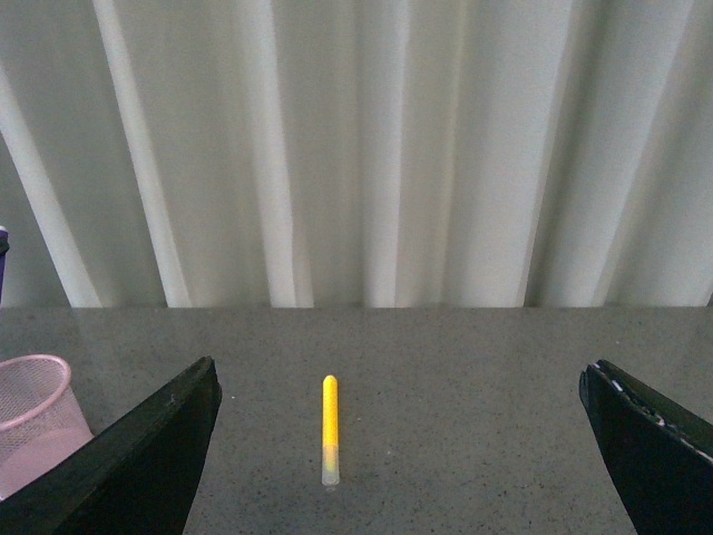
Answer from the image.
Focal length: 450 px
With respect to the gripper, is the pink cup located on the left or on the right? Left.
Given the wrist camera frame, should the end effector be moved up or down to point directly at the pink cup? Down.
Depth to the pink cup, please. 36.2 centimeters.
